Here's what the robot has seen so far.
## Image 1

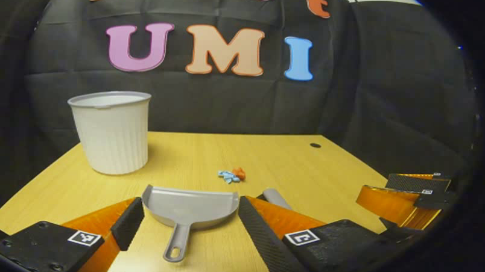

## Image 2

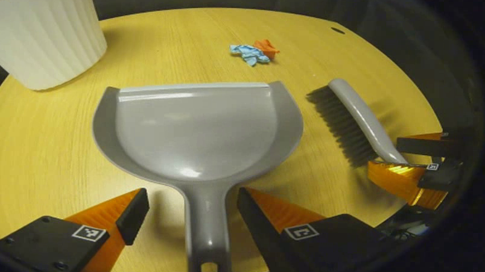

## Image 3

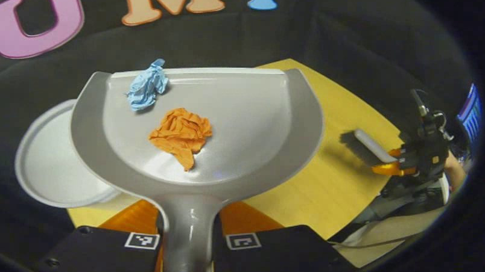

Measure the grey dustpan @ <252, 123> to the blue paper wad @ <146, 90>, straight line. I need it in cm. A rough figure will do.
approx. 10 centimetres
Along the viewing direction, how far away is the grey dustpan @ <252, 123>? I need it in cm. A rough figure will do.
approx. 18 centimetres
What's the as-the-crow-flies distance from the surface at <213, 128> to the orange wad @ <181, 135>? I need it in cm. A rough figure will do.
approx. 3 centimetres
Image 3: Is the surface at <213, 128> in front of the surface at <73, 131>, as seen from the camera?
no
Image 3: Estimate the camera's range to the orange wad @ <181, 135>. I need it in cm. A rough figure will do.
approx. 15 centimetres
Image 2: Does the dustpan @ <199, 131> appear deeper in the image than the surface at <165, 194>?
yes
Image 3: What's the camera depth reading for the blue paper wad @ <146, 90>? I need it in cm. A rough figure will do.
approx. 15 centimetres
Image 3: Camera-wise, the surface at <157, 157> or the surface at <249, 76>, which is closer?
the surface at <157, 157>
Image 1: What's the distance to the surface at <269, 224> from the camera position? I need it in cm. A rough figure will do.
approx. 10 centimetres
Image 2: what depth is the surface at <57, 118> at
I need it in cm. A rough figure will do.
approx. 16 centimetres
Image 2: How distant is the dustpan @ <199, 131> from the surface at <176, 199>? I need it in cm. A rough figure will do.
approx. 8 centimetres
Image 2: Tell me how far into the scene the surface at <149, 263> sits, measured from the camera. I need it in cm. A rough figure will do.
approx. 12 centimetres
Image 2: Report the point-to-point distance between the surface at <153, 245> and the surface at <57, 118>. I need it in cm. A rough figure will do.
approx. 22 centimetres
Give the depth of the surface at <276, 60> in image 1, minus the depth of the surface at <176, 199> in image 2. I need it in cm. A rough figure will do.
52 centimetres
